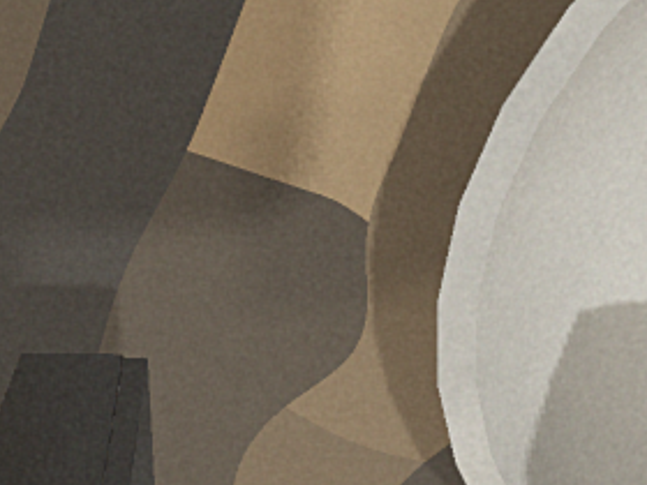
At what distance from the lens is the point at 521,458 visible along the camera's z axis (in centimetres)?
11.7

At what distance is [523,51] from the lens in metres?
0.112

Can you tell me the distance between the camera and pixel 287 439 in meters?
0.136

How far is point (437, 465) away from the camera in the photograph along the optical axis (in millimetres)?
138

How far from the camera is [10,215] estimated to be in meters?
0.119

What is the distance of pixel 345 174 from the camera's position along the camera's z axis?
11.8 cm
